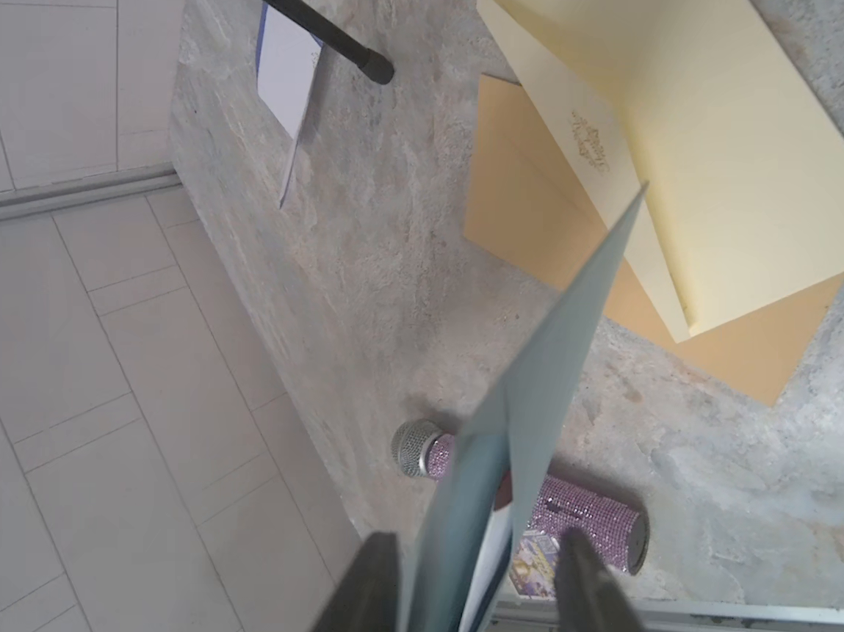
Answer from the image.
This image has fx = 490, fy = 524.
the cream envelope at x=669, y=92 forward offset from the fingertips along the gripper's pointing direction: 192 millimeters.
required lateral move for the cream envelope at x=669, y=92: Right.
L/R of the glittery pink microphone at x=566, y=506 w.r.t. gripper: Right.
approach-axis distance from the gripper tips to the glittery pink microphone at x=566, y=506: 178 millimeters.
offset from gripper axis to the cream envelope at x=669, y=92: Right 95 millimeters, then up 51 millimeters.
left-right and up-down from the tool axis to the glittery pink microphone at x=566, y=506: Right 64 millimeters, then down 206 millimeters.
